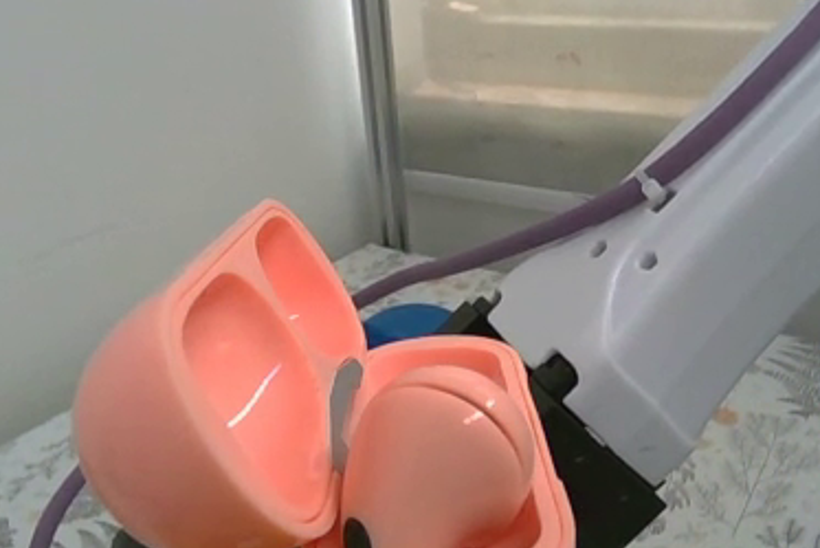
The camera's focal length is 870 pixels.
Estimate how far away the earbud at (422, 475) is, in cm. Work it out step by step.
Actual span ≈ 1.4 cm
Edges: (347, 462), (527, 495)
Apparent span = √((527 − 347)² + (495 − 462)²) = 183 px
Distance = focal length × actual span ÷ apparent span = 870 × 1.4 ÷ 183 = 6.7 cm
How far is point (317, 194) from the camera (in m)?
1.022
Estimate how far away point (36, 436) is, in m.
0.724
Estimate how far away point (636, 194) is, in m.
0.253
